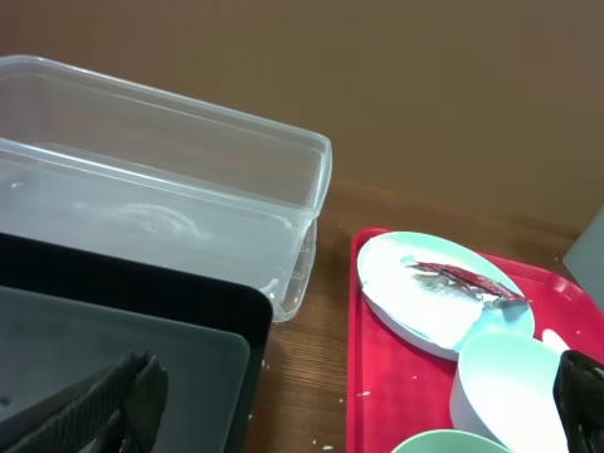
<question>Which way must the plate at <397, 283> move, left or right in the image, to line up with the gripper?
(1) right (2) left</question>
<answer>(2) left</answer>
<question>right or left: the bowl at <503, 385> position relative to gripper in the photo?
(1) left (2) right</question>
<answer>(2) right</answer>
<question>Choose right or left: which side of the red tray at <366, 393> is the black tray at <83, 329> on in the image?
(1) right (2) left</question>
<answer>(2) left</answer>
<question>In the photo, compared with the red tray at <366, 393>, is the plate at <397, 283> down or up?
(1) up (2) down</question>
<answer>(1) up</answer>
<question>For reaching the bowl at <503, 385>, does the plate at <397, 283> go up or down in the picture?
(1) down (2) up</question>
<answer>(1) down</answer>
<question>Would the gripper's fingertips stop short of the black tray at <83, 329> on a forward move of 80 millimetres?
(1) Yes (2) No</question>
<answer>(1) Yes</answer>
